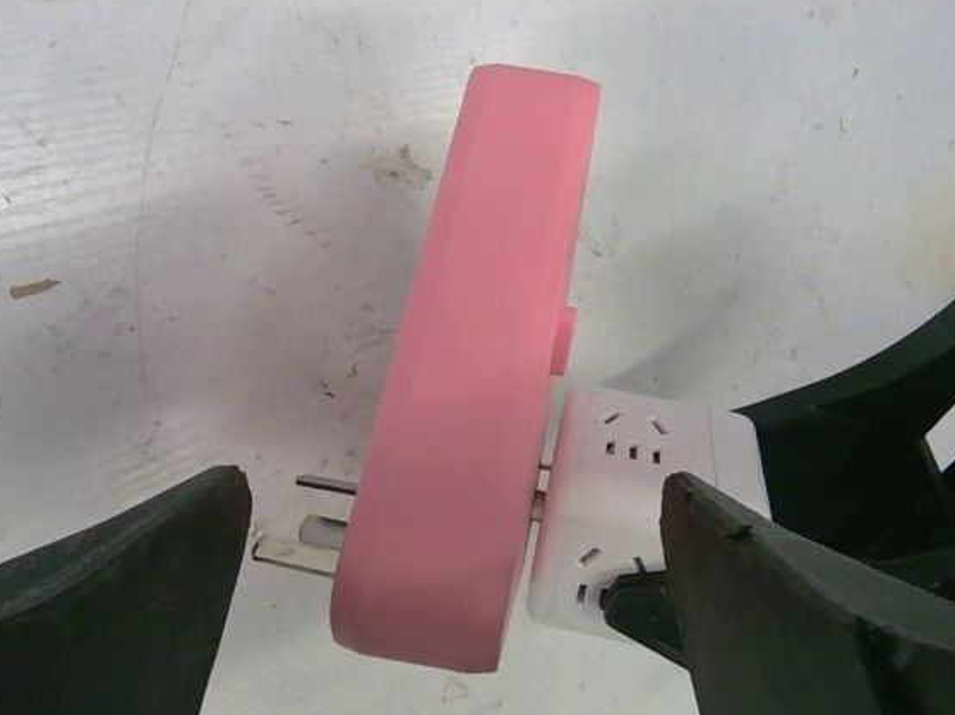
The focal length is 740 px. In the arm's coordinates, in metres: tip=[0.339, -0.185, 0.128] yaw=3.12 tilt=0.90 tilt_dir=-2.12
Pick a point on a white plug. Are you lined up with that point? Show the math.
White plug: at (635, 438)
Spot straight below the gripper: (452, 484)
Offset right in the image ≈ 0.071 m
Offset up in the image ≈ -0.001 m
Image right, in the arm's axes = (cos(yaw), sin(yaw)) = (cos(3.12), sin(3.12)) = (-1.000, 0.022)
Image up, in the arm's axes = (-sin(yaw), cos(yaw)) = (-0.022, -1.000)
Move = offset right · image right + offset up · image up = 0.071 · (-1.000, 0.022) + (-0.001) · (-0.022, -1.000) = (-0.071, 0.003) m
Goal = tip + move = (0.339, -0.185) + (-0.071, 0.003) = (0.268, -0.182) m
Distance to move = √((-0.071)² + 0.003²) = 0.071 m
Lined up (within 0.02 m)? 0.071 ≥ 0.02, so no
